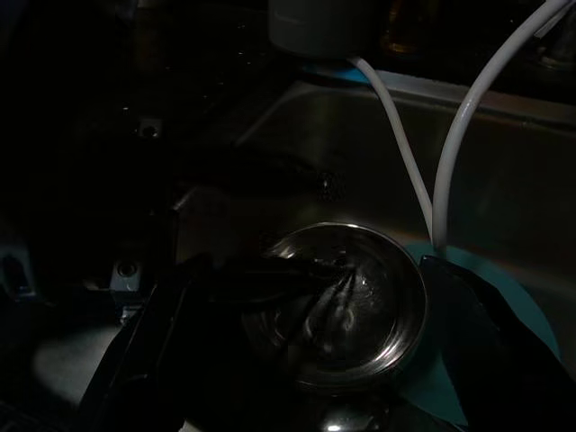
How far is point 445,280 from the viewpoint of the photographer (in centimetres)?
9.3

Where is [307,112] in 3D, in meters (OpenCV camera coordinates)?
(0.021, -0.109, 0.404)

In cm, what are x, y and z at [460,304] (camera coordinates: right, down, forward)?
(4.1, 2.2, 8.6)

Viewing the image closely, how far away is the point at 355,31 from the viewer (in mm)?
372

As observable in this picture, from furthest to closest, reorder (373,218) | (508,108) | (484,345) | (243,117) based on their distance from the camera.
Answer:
1. (373,218)
2. (508,108)
3. (243,117)
4. (484,345)

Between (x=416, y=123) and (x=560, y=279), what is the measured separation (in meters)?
0.266

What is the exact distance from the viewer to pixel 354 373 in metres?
0.317

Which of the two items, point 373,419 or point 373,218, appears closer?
point 373,419

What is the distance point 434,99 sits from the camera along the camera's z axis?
1.277 ft

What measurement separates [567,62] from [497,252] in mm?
225

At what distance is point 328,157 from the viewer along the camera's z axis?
1.436ft

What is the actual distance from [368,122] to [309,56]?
10.0 cm

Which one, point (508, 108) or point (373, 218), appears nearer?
point (508, 108)

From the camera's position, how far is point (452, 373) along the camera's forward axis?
0.088 metres

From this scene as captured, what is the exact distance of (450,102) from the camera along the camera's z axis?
385 millimetres

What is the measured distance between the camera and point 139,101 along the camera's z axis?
28.2 cm

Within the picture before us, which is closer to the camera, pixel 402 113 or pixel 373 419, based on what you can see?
pixel 373 419

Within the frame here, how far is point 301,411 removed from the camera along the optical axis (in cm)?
35.1

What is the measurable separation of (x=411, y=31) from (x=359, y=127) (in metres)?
0.117

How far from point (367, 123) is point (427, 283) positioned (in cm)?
34.2

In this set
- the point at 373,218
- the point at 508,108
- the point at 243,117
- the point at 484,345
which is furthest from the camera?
the point at 373,218

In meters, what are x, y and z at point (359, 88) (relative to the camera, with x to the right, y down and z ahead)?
(0.080, -0.137, 0.407)

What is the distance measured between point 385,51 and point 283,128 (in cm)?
15.1
